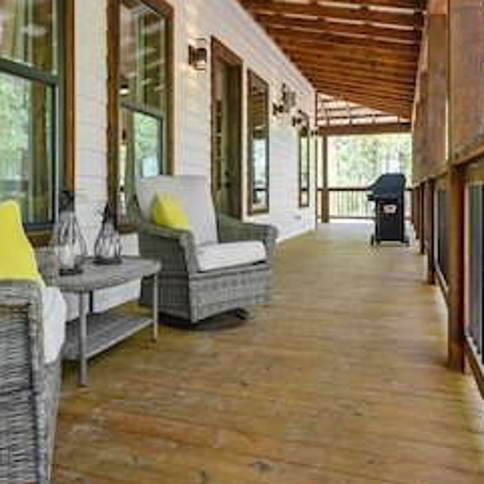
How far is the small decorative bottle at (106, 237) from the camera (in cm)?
280.3
